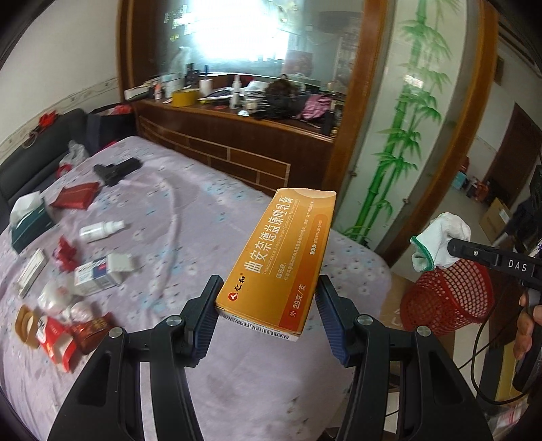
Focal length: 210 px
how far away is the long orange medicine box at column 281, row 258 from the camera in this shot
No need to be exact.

11 cm

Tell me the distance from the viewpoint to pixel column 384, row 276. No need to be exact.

30 cm

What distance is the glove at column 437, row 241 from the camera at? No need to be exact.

15 cm

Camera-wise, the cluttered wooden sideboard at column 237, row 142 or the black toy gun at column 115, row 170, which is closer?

the black toy gun

